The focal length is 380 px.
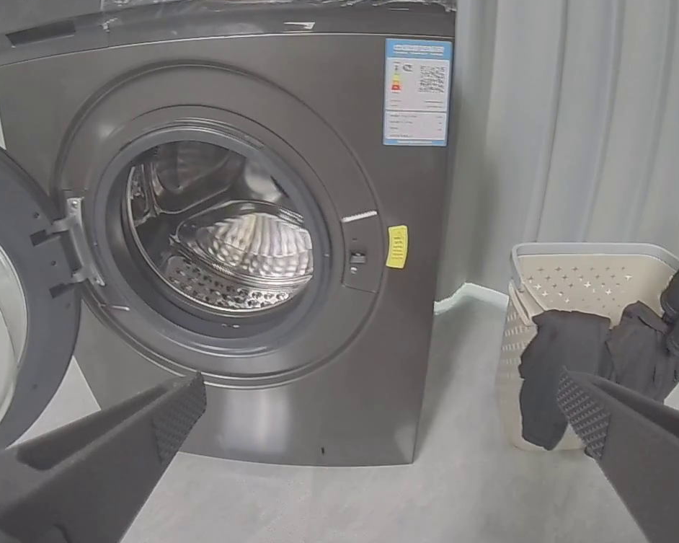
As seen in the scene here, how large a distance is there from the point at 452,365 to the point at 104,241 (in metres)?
0.795

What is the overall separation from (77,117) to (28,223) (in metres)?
0.144

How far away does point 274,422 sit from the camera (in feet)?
2.045

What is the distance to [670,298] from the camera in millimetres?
456

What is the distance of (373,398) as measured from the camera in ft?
1.906

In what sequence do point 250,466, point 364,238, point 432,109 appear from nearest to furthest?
point 432,109 → point 364,238 → point 250,466

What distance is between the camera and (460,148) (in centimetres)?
88.0

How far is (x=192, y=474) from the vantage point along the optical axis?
0.686 meters

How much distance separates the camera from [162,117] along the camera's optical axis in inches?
15.22

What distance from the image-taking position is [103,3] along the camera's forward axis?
0.302 m

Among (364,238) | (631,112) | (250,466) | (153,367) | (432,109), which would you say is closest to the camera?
(432,109)

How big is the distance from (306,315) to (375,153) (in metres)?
0.236

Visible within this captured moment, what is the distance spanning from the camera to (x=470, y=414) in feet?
2.601

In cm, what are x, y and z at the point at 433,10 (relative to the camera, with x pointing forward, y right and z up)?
(30.1, 9.0, 25.3)

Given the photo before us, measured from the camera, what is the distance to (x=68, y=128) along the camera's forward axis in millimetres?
394

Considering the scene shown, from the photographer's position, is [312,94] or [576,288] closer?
[312,94]

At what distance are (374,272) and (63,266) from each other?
41.3 cm

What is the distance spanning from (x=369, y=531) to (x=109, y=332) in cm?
53.0

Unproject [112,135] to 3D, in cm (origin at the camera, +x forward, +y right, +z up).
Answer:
(40.2, -28.3, 15.4)

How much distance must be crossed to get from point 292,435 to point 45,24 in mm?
697

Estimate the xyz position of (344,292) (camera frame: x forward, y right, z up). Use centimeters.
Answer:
(48.6, 0.6, -2.7)

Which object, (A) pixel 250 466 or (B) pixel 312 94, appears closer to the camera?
(B) pixel 312 94
